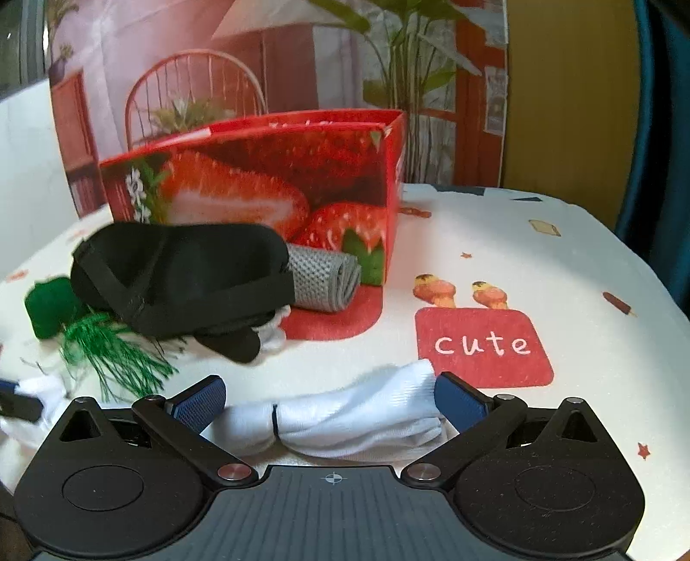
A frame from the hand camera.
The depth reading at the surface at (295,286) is 0.23 m.
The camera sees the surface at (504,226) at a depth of 0.36 m.
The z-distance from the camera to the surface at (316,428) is 0.13 m.
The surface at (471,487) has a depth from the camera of 0.05 m.
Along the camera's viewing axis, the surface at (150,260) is 0.24 m out.
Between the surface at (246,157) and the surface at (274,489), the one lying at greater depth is the surface at (246,157).
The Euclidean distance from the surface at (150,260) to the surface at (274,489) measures 0.24 m.
